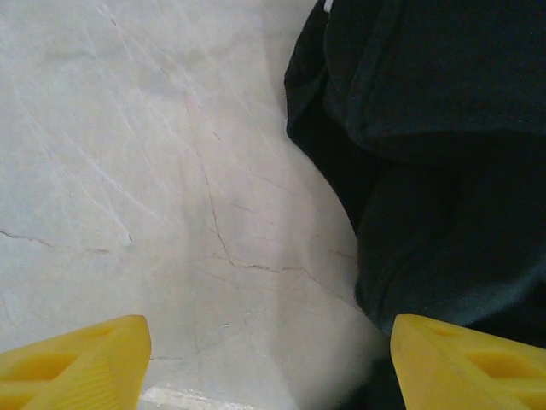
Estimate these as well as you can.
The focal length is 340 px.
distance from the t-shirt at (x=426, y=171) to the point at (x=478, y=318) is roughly 6 centimeters
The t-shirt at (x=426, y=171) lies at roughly 13 centimeters from the camera.
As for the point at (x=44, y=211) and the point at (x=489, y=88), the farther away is the point at (x=44, y=211).
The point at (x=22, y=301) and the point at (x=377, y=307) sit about 15 centimeters from each other.
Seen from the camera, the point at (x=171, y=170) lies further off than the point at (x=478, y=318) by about 5 centimeters.
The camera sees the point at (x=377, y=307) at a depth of 13 centimeters.
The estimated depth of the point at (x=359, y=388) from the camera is 17 centimeters.
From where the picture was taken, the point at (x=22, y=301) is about 14 centimeters away.
